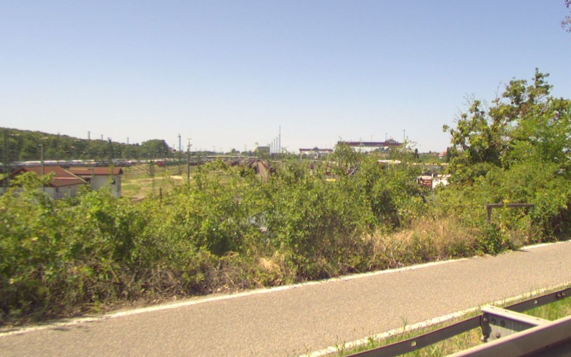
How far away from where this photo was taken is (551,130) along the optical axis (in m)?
15.5

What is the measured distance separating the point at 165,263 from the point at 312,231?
2.30 meters

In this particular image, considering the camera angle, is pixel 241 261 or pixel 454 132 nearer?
pixel 241 261

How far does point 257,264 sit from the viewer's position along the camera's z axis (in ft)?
21.1

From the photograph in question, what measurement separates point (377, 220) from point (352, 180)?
3.44 feet

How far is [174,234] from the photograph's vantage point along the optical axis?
572cm

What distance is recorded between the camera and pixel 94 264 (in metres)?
5.44

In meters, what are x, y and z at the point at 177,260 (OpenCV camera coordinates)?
(-1.15, 0.85, 5.90)

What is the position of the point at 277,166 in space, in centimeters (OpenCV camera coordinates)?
(-9, -16, 724)

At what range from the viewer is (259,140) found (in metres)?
7.15

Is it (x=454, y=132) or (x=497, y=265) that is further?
(x=454, y=132)

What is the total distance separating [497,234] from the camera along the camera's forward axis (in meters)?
9.10

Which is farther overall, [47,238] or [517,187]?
[517,187]

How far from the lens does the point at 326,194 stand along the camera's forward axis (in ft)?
25.0

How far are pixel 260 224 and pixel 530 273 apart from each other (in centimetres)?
384

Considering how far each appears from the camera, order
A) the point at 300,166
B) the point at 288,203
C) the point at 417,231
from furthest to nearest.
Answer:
the point at 300,166 → the point at 417,231 → the point at 288,203

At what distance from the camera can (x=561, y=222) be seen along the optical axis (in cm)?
1160

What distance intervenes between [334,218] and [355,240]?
0.48 m

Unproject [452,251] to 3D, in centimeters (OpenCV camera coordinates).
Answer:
(268, 113, 840)

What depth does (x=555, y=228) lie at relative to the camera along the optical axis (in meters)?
11.1

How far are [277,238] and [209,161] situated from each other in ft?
4.45

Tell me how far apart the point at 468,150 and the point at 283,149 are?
36.9 feet

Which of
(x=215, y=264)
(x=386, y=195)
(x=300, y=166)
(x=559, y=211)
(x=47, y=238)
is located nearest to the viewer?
(x=47, y=238)
